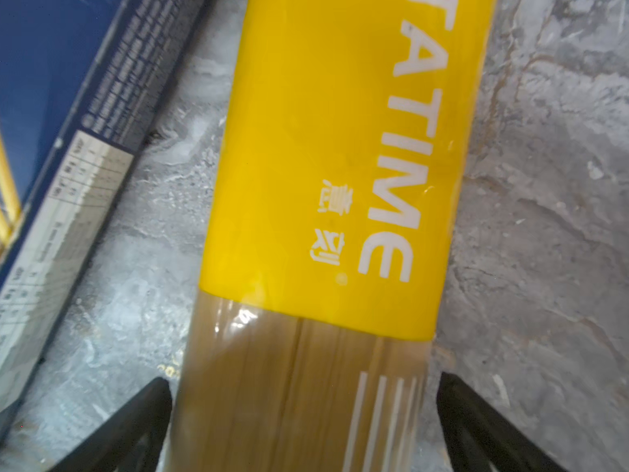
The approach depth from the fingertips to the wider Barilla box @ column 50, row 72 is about 21 mm.
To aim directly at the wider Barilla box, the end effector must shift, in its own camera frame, up.
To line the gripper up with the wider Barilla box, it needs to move 69 mm left.
